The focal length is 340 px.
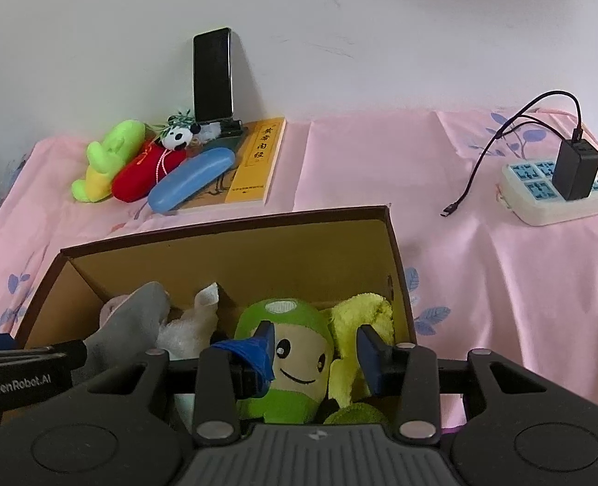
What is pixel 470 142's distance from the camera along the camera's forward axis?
484 millimetres

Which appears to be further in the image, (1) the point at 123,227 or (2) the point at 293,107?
(2) the point at 293,107

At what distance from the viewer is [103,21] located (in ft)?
1.58

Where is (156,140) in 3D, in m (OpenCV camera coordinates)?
(-0.254, -0.179, 0.556)

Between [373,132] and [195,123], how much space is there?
305 millimetres

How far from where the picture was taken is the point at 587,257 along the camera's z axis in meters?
0.29

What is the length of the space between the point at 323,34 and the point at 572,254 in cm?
49.5

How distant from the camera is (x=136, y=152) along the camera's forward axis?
24.59 inches

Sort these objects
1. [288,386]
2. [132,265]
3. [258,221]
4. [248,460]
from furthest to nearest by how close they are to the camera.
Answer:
1. [132,265]
2. [258,221]
3. [288,386]
4. [248,460]

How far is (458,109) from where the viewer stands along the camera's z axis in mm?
563

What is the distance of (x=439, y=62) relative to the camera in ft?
1.66

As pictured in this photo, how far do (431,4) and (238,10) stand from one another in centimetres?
32.0

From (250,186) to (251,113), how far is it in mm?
221

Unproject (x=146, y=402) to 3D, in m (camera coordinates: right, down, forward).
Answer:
(-0.033, 0.033, 0.063)

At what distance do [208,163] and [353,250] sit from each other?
31.0 centimetres

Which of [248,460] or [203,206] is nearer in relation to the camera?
[248,460]

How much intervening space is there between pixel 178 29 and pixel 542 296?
670 mm

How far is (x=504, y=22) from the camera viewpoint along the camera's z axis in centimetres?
42.5

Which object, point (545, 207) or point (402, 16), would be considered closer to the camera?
point (545, 207)

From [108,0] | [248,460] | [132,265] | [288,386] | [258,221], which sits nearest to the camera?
[248,460]

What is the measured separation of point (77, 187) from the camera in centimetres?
56.1

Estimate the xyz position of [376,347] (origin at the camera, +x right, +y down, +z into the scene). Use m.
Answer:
(0.023, 0.032, 0.100)

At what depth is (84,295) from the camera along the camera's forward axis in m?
0.32
